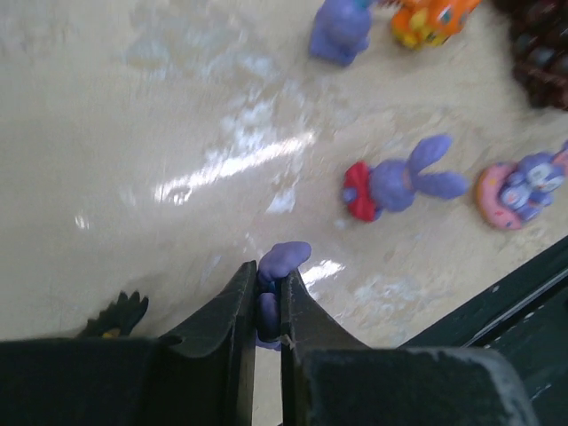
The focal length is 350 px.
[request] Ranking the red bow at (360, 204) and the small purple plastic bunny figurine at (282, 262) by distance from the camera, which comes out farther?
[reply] The red bow.
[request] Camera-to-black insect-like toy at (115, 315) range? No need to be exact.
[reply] Roughly 7 inches.
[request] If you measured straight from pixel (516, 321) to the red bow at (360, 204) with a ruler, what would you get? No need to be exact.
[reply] Roughly 8 inches.
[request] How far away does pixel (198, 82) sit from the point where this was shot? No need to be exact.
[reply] Roughly 9 inches.
